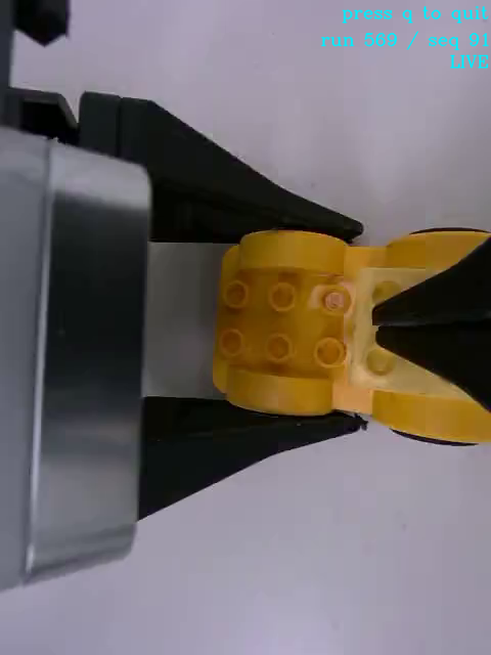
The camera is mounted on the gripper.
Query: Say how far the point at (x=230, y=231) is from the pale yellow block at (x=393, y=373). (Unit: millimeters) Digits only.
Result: 65
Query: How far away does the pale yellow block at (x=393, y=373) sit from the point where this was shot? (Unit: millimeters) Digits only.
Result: 102
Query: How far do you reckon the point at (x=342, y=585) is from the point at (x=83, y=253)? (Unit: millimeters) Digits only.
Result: 148
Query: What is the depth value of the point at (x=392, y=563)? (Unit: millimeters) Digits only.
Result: 136
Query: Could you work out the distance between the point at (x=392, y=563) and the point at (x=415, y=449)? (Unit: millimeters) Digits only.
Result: 40
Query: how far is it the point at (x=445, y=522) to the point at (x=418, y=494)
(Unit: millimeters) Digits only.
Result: 11
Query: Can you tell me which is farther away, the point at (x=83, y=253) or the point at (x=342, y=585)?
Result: point at (x=342, y=585)
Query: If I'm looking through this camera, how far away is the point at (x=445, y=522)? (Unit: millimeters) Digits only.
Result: 131
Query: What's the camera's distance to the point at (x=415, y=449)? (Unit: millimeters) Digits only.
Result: 135
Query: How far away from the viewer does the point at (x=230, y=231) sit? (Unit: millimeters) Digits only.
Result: 128
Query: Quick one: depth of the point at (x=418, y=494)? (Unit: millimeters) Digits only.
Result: 134
